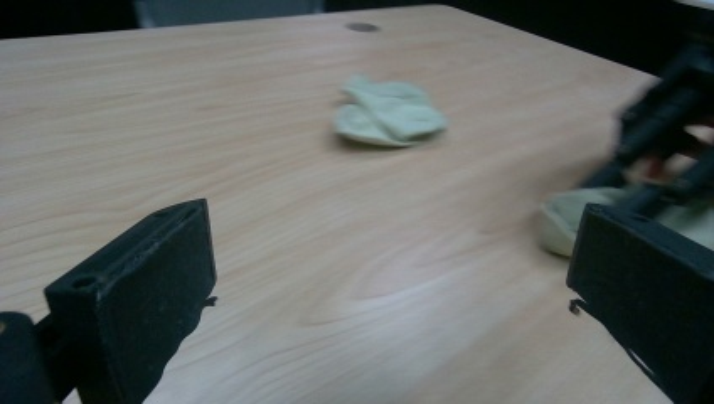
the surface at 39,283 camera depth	170 mm
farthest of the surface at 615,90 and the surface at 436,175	The surface at 615,90
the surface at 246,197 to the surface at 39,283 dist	107 mm
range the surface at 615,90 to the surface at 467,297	386 mm
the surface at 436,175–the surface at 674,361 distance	199 mm
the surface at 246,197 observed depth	226 mm
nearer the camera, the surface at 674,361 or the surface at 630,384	The surface at 674,361
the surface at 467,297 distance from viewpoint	180 mm
